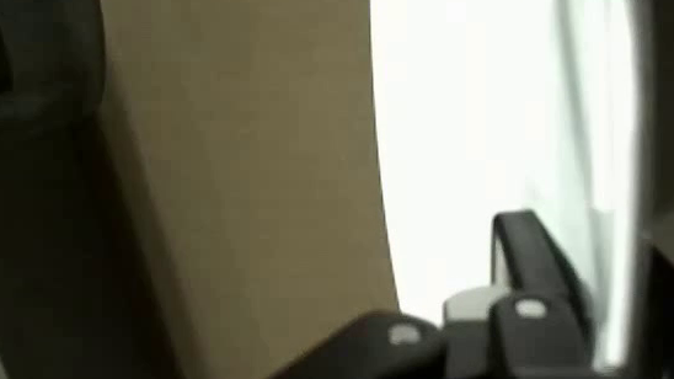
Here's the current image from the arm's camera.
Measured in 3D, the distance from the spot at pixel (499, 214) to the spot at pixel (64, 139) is 22.9 in.
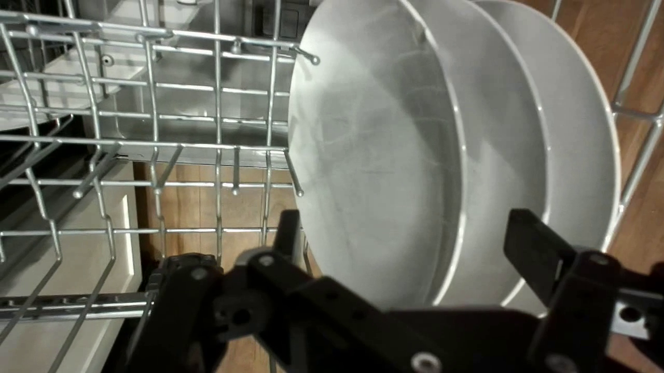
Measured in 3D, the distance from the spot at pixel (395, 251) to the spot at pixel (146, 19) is 9.2 in.
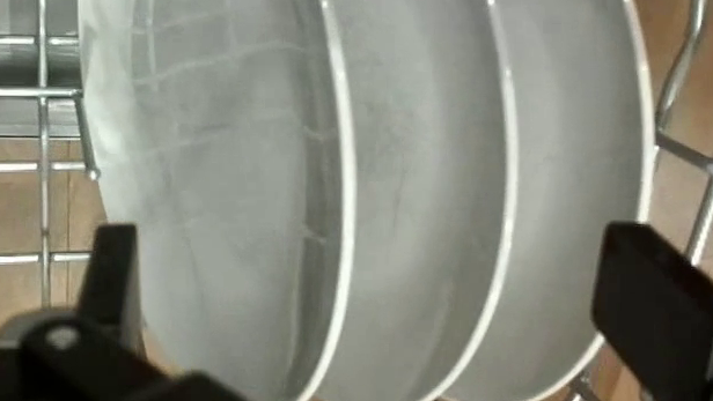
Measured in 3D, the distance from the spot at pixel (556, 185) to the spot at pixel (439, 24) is 2.1 in.
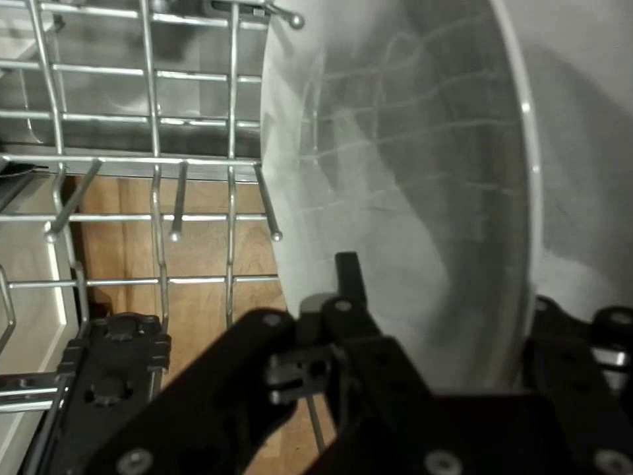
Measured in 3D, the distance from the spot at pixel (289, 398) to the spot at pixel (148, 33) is 7.5 in.
